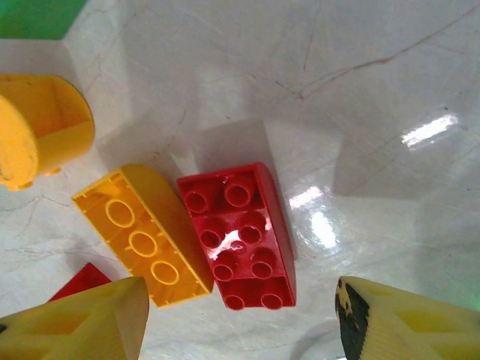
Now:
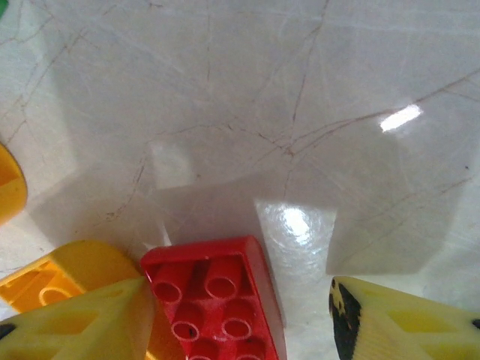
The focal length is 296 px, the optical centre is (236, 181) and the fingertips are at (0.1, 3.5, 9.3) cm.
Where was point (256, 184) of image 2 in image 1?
[273, 124]
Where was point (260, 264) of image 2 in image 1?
[272, 192]
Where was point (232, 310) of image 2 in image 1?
[247, 220]
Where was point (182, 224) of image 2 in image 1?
[213, 162]
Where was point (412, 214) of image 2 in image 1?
[402, 151]
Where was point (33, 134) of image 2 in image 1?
[104, 85]
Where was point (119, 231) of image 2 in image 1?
[163, 167]
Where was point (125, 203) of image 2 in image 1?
[169, 143]
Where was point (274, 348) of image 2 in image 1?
[283, 262]
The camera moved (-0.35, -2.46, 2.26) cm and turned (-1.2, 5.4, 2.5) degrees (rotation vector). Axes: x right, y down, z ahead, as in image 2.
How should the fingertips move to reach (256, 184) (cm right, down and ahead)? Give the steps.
Match in image 1: (273, 124)
Lens distortion: small
Corrected for the turn = (273, 124) rotated by (1.2, -5.4, -2.5) degrees = (242, 117)
Parallax in y = 117 - 184 = -67 px
Pixels from centre = 117 - 181 = -64 px
Depth = (focal length * move down - pixels from centre * move ahead) / parallax = (296 * (-2.46) - (-64) * 2.26) / (-67) = (-728.16 - (-144.64)) / (-67) = -583.52 / (-67) = 8.7 cm
Right of the camera = (x - centre x) * depth / focal length = (256 - 236) * 8.7 / 296 = 0.6 cm
Down from the camera = (y - centre y) * depth / focal length = (184 - 181) * 8.7 / 296 = 0.1 cm
From the fingertips = (right, down, depth) - fingertips = (0.6, 0.1, 8.7) - (0.1, 3.5, 9.3) = (0.5, -3.4, -0.6) cm
Between the fingers? no
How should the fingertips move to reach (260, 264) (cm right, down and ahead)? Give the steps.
Match in image 1: (272, 192)
Lens distortion: small
Corrected for the turn = (272, 192) rotated by (1.2, -5.4, -2.5) degrees = (244, 185)
Parallax in y = 185 - 264 = -79 px
Pixels from centre = 185 - 181 = 4 px
Depth = (focal length * move down - pixels from centre * move ahead) / parallax = (296 * (-2.46) - 4 * 2.26) / (-79) = (-728.16 - 9.04) / (-79) = -737.2 / (-79) = 9.3 cm
Right of the camera = (x - centre x) * depth / focal length = (260 - 236) * 9.3 / 296 = 0.8 cm
Down from the camera = (y - centre y) * depth / focal length = (264 - 181) * 9.3 / 296 = 2.6 cm
From the fingertips = (right, down, depth) - fingertips = (0.8, 2.6, 9.3) - (0.1, 3.5, 9.3) = (0.7, -0.9, 0.0) cm
Between the fingers? yes
